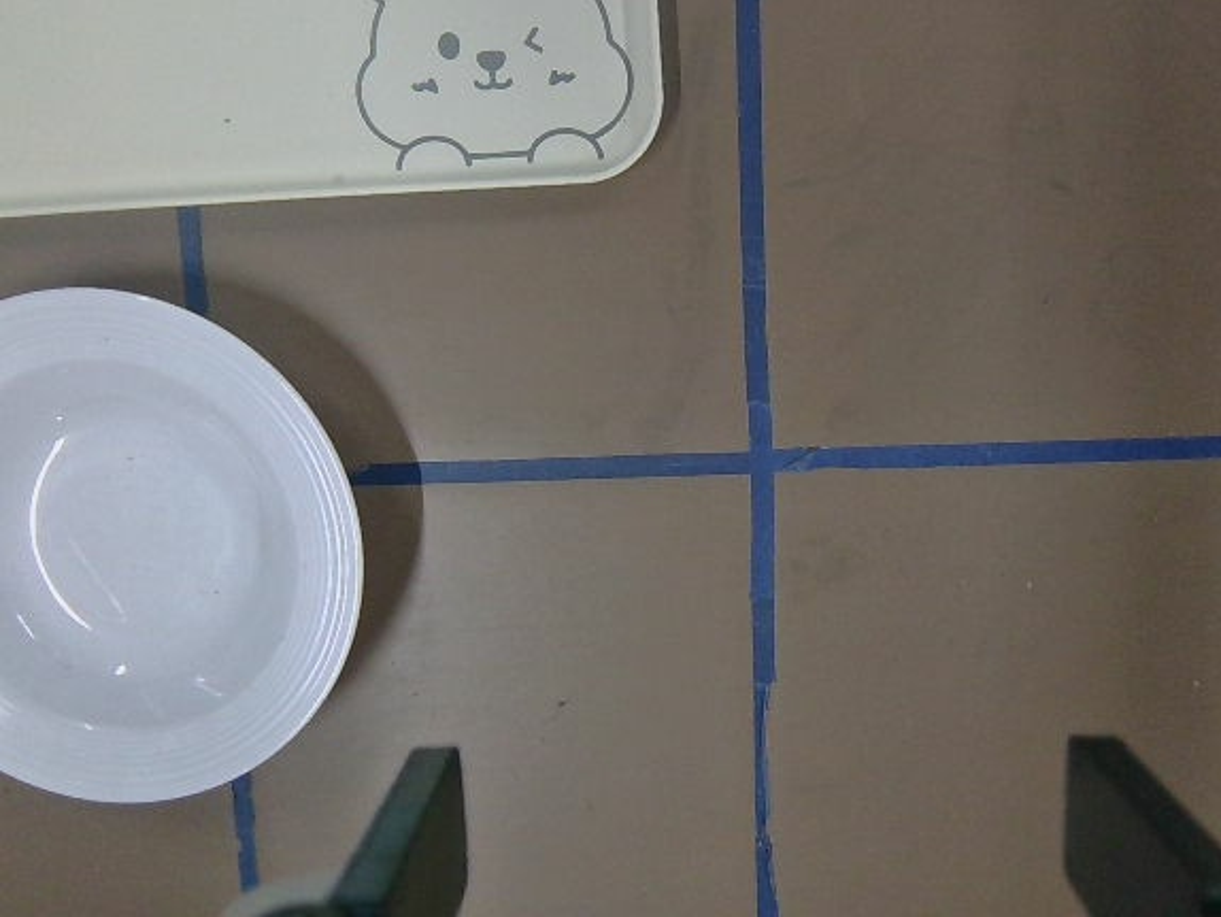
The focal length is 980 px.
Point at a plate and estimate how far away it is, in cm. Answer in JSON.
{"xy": [181, 564], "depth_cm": 43.8}
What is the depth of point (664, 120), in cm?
41.4
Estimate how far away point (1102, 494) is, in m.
0.43
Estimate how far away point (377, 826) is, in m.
0.12
